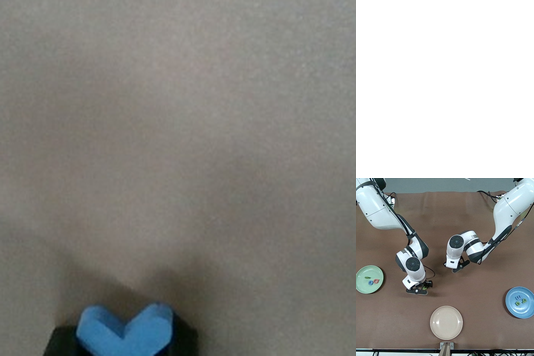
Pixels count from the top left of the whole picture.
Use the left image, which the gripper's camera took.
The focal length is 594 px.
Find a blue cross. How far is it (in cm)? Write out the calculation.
Pixel: (124, 350)
Opposite edges: (84, 349), (160, 352)
Size in the image = √((160 - 84)² + (352 - 349)²) = 76 px
Physical size ≈ 1.9 cm
Distance from the camera = focal length · physical size / size in the image = 594 · 1.9 / 76 = 14.8 cm
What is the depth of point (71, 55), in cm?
13.8
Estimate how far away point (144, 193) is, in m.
0.145
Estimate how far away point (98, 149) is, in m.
0.143
